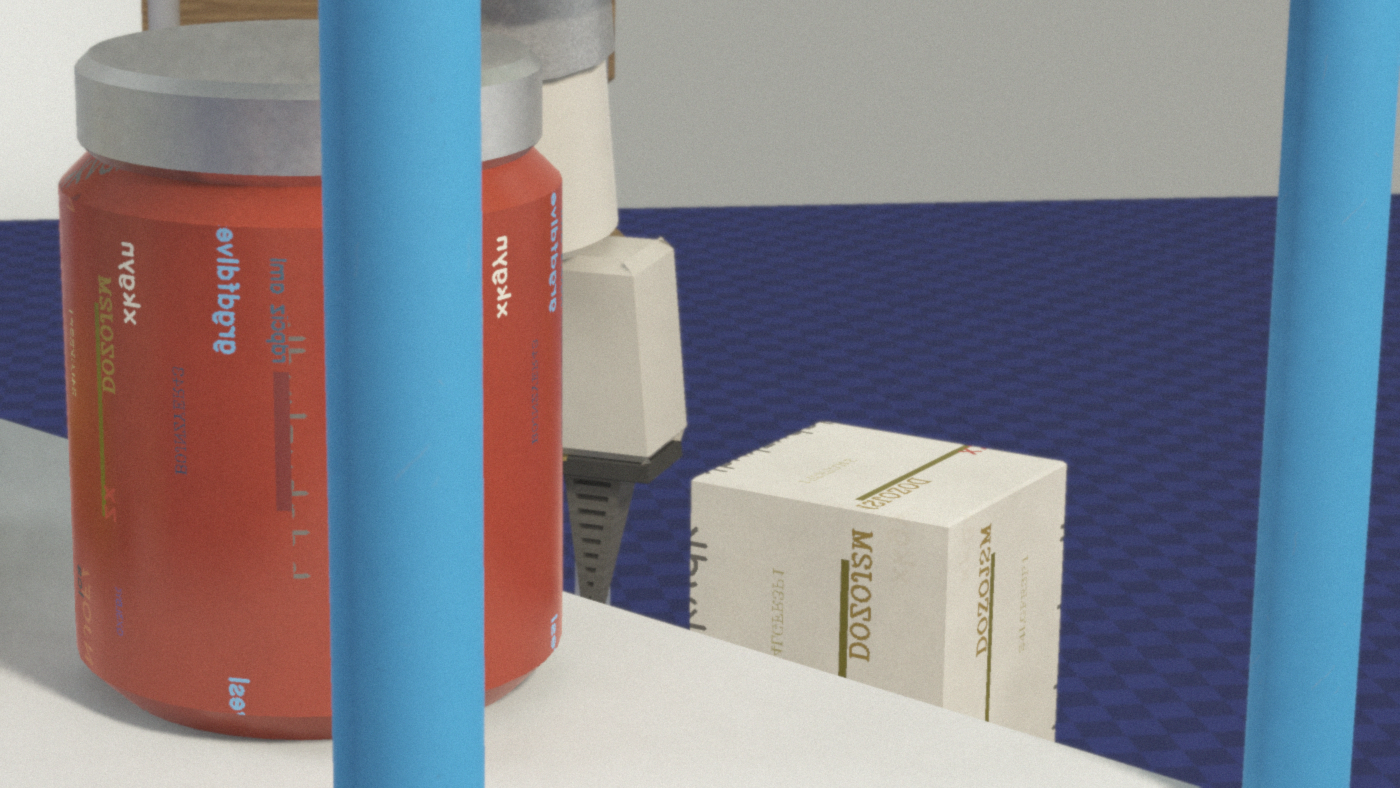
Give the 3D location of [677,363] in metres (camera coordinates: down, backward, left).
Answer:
(-0.009, -0.903, 0.007)

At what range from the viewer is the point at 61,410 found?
393.3cm

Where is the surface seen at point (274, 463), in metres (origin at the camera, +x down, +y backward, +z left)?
(0.010, -0.453, 0.062)

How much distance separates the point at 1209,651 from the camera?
3.10 metres

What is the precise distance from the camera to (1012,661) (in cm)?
79.9

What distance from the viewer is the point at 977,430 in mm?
3895

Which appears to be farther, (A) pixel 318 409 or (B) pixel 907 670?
(B) pixel 907 670

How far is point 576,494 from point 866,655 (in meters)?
0.17

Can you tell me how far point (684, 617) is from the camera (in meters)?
3.18

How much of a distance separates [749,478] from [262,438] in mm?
348

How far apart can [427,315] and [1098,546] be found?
125.20 inches

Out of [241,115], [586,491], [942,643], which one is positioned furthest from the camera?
[586,491]

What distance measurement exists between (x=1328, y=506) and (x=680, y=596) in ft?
9.27

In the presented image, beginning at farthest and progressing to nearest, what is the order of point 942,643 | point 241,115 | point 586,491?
point 586,491 → point 942,643 → point 241,115

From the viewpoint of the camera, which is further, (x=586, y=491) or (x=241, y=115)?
(x=586, y=491)

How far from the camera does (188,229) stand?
1.464ft

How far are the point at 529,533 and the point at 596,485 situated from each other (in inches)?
17.14

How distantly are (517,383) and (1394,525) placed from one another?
10.378 feet

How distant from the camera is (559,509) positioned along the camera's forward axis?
1.611 feet

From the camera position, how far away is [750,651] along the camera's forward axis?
511 mm

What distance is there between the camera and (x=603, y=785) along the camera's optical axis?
454mm

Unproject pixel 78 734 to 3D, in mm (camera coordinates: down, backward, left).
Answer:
(52, -471, 94)
